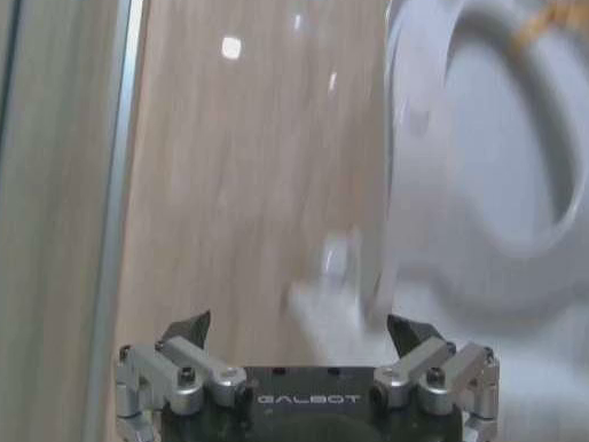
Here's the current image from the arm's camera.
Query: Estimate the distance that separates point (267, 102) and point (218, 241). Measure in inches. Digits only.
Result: 9.7
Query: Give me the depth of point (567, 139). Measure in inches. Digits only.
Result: 21.8
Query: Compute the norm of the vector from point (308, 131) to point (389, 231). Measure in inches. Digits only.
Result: 14.9
